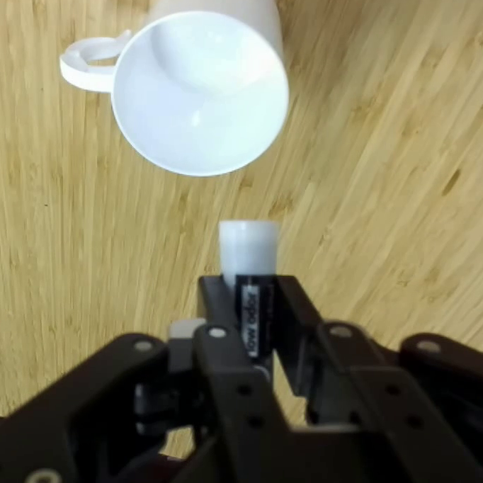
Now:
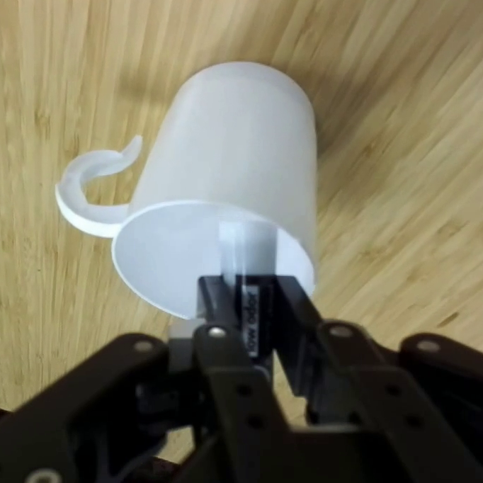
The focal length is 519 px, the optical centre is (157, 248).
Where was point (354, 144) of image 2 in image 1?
out of view
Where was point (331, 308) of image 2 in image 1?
[335, 194]
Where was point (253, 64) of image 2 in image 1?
out of view
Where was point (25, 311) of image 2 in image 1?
[35, 266]
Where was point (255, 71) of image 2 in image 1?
out of view
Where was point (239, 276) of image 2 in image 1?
moved
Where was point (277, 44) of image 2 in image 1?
out of view
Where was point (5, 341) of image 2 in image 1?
[17, 314]
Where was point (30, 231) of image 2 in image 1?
[35, 154]
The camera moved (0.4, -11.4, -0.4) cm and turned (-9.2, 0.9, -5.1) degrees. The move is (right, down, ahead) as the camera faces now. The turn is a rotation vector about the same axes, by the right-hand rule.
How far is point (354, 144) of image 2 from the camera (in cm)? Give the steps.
Match in image 1: out of view, so can't triangulate
Depth by eye ≈ 23.1 cm
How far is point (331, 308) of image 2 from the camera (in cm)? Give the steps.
Match in image 1: (335, 194)
Lens distortion: small
Corrected for the turn = (335, 194) rotated by (9.2, -0.9, 5.1) degrees = (339, 125)
Parallax in y = 125 - 308 = -183 px
Pixels from centre = 125 - 248 = -123 px
Depth = (focal length × move down - pixels from centre × move ahead) / parallax = (519 × (-11.4) - (-123) × (-0.4)) / (-183) = (-5916.6 - 49.2) / (-183) = -5965.8 / (-183) = 32.6 cm
